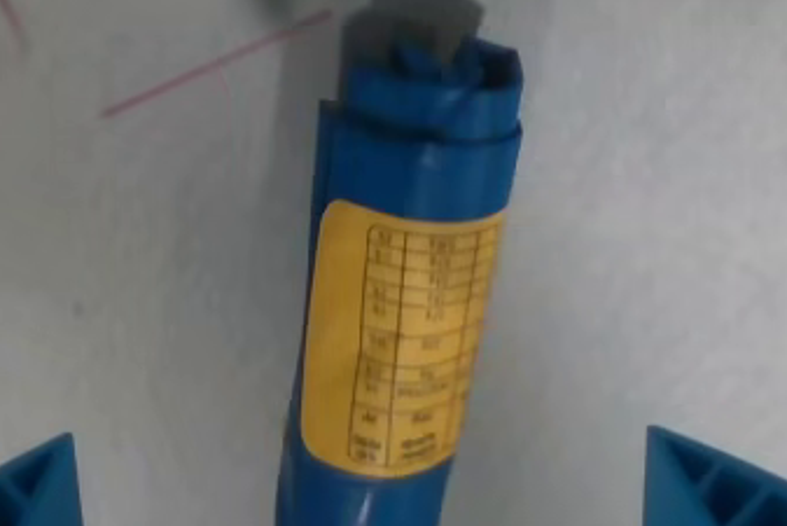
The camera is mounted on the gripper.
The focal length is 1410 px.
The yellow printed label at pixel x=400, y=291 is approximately 31 mm in width.
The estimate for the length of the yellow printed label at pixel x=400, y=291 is 48 mm.
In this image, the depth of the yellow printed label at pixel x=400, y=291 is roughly 240 mm.
